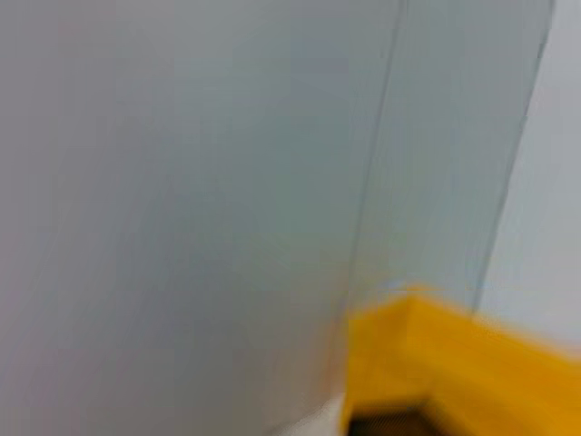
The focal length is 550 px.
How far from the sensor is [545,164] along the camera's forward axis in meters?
0.818

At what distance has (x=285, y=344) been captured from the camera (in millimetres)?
519

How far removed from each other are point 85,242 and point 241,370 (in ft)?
0.670

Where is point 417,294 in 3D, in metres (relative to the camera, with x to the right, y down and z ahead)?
(0.150, 0.084, 0.626)

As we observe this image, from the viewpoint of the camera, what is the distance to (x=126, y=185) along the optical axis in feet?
1.115

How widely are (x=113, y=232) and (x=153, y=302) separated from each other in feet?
0.214

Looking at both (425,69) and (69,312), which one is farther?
(425,69)

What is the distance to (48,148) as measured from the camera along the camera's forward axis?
0.974ft

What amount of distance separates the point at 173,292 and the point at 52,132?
0.145 meters

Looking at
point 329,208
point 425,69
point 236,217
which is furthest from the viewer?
point 425,69

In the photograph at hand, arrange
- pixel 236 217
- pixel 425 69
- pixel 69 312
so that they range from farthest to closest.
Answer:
pixel 425 69, pixel 236 217, pixel 69 312

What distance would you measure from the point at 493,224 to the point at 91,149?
69.8cm

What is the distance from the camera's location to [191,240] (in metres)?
0.392

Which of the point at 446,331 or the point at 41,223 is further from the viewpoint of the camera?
the point at 446,331

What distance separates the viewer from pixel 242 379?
48.3 centimetres

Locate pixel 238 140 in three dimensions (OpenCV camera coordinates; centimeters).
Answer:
(-3.3, -5.8, 40.0)

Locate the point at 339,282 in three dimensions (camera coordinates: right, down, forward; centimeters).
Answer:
(5.6, 6.4, 56.1)

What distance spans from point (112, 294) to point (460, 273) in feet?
1.931

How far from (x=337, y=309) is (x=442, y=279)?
25.5 cm

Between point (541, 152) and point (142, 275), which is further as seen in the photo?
point (541, 152)

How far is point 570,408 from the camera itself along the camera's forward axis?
0.528m

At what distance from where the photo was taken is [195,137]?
1.213 ft

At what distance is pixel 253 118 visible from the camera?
405 millimetres
